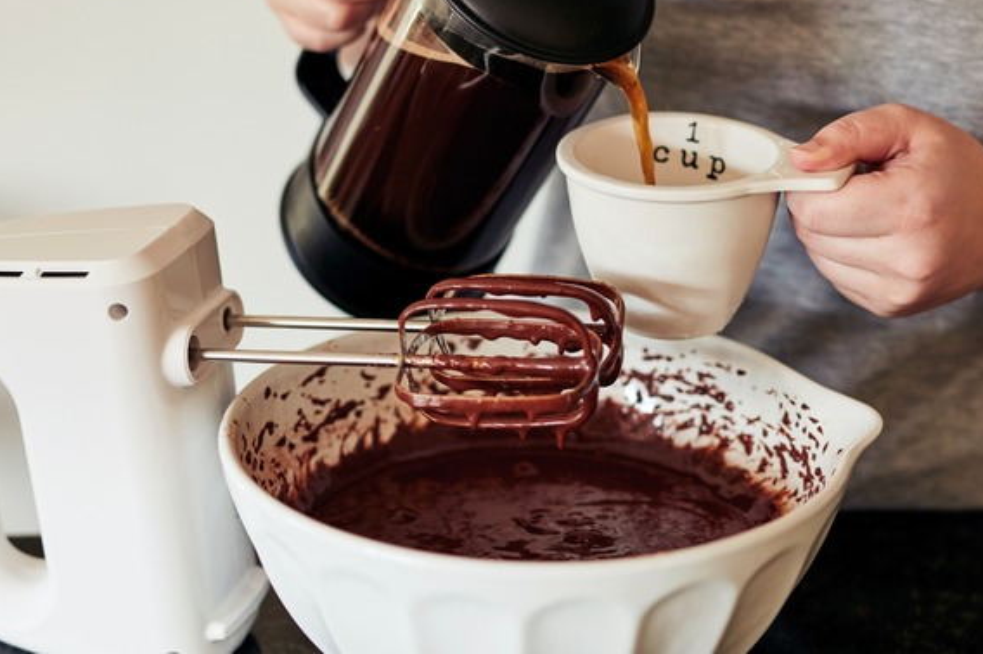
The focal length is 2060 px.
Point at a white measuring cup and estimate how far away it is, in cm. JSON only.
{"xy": [679, 213], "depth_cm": 77.9}
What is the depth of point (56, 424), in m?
0.797
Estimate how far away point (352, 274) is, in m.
0.920
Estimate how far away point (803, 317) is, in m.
1.080
